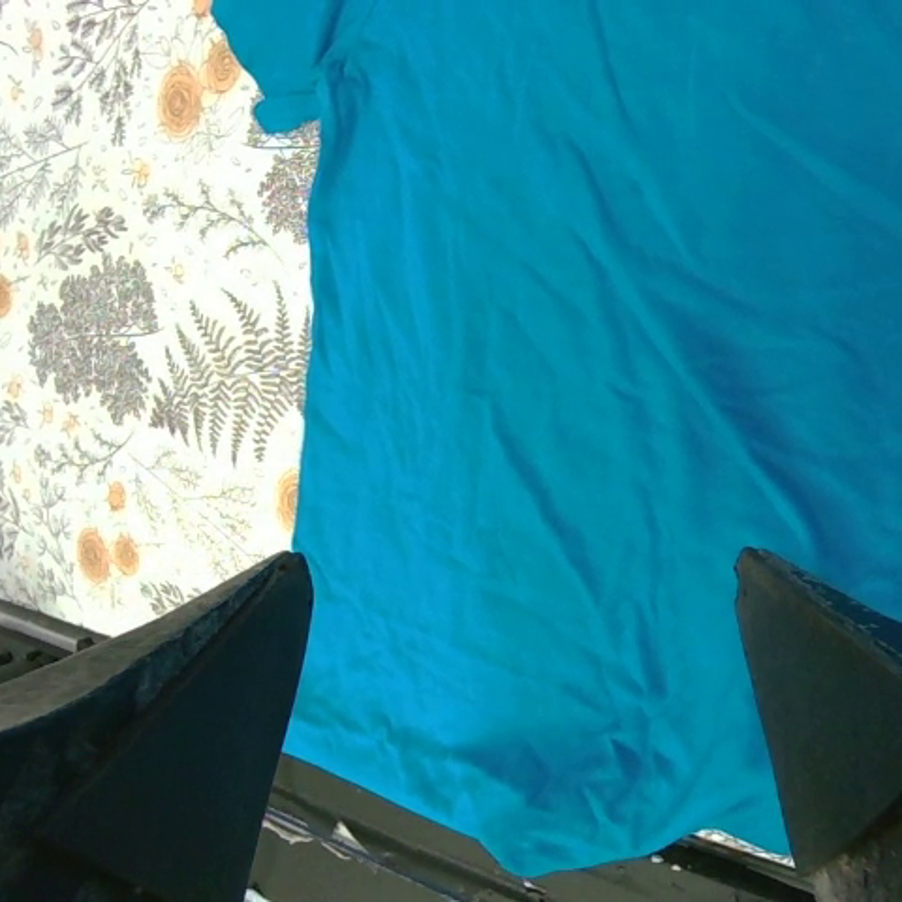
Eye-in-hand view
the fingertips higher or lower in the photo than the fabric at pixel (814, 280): lower
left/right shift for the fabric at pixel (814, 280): right by 10 cm
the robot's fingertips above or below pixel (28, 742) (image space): above
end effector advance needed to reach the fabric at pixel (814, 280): 15 cm
